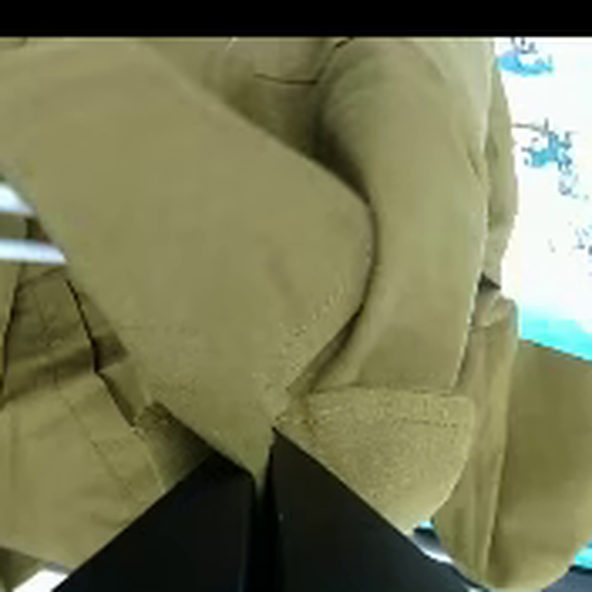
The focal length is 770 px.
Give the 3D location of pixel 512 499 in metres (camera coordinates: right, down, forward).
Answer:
(0.113, 0.106, 0.400)

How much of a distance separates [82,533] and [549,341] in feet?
0.88

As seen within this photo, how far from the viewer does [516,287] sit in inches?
15.76

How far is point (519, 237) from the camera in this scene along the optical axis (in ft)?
1.30

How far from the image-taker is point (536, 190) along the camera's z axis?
1.286 ft

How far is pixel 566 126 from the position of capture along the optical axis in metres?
0.39

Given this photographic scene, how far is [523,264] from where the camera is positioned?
399 millimetres

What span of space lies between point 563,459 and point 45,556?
0.920 feet

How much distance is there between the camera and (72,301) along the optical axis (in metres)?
0.39

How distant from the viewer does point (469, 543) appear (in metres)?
0.41

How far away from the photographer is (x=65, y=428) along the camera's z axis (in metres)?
0.40

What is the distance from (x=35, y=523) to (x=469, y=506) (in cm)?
23.5

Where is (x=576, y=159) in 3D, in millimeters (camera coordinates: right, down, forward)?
(136, -65, 389)

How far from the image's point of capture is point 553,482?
0.39 metres

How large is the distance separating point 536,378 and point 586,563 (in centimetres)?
11.0

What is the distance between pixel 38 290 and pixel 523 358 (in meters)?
0.25

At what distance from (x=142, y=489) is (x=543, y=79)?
287mm

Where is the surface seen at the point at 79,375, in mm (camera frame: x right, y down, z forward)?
(-112, 41, 391)
